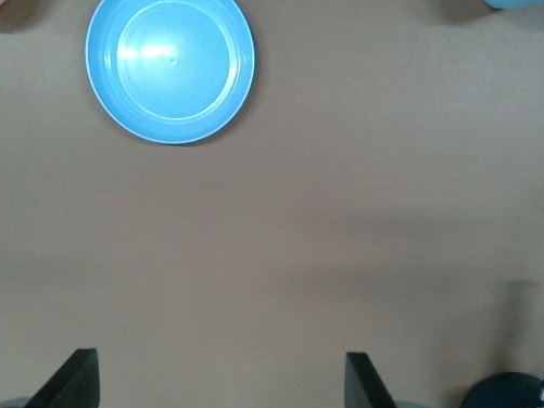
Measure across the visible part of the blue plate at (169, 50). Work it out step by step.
Real size ~ 20.0 cm
Opposite edges: (86, 55), (254, 55)
Size in pixels = 254 - 86 = 168 px
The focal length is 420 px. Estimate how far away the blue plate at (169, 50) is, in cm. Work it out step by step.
Distance from the camera = focal length * real size / size in pixels = 420 * 20.0 / 168 = 50.0 cm
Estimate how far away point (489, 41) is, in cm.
52.3
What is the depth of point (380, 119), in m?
0.54
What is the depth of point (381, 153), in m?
0.55
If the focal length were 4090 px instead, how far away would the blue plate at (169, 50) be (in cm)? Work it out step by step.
Distance from the camera = focal length * real size / size in pixels = 4090 * 20.0 / 168 = 486.9 cm
